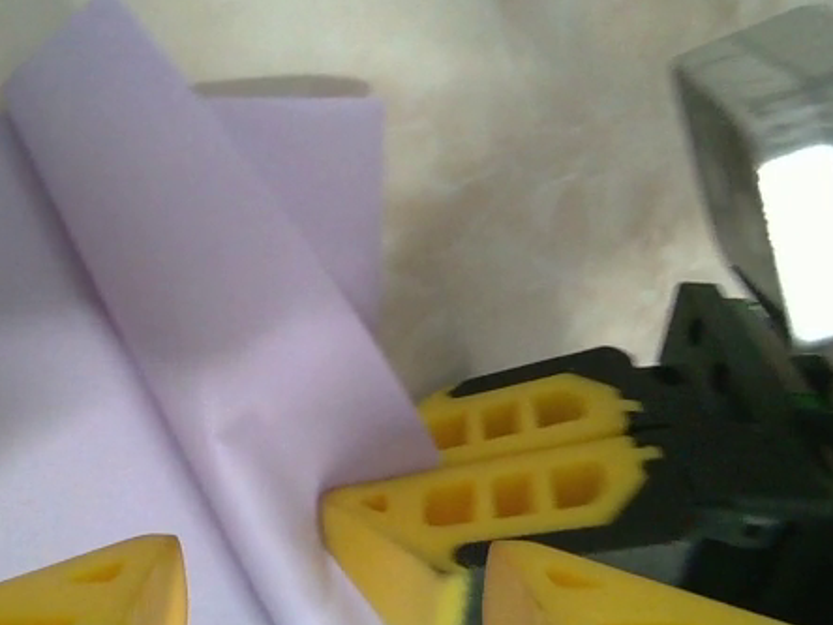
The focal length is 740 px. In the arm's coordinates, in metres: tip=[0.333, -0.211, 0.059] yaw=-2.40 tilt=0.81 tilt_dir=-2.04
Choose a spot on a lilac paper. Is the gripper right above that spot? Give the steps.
Lilac paper: at (286, 404)
Spot straight below the gripper: (147, 469)
Offset right in the picture ≈ 0.024 m
Offset up in the picture ≈ 0.008 m
Picture right, in the arm's axes = (cos(yaw), sin(yaw)) = (cos(-2.40), sin(-2.40)) = (-0.737, -0.675)
Picture up, in the arm's axes = (-sin(yaw), cos(yaw)) = (0.675, -0.737)
Move = offset right × picture right + offset up × picture up = 0.024 × (-0.737, -0.675) + 0.008 × (0.675, -0.737) = (-0.012, -0.022) m
Goal = tip + move = (0.333, -0.211) + (-0.012, -0.022) = (0.321, -0.233) m
Distance to move = √((-0.012)² + (-0.022)²) = 0.025 m
Lined up (within 0.02 m)? 0.025 ≥ 0.02, so no
